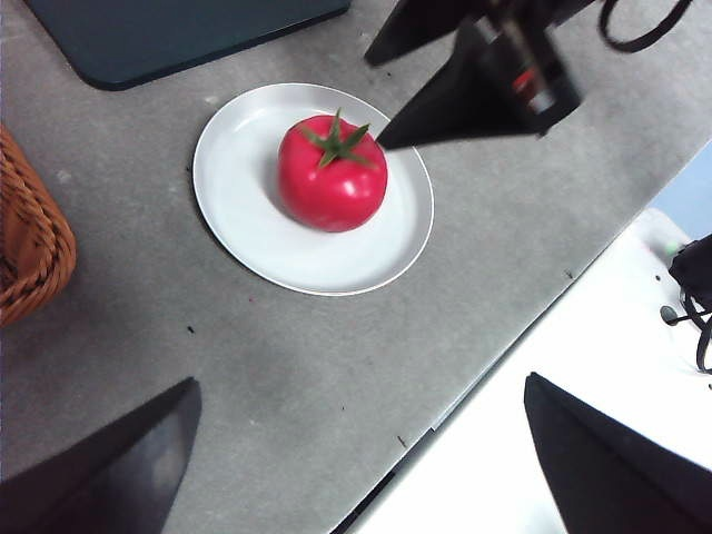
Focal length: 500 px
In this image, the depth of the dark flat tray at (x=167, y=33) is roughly 0.404 m.
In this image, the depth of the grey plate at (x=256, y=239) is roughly 0.362 m.
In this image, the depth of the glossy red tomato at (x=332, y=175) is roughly 0.339 m.
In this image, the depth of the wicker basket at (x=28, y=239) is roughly 0.271 m.
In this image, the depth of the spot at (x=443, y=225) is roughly 0.427 m.
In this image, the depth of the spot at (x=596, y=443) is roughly 0.088 m.
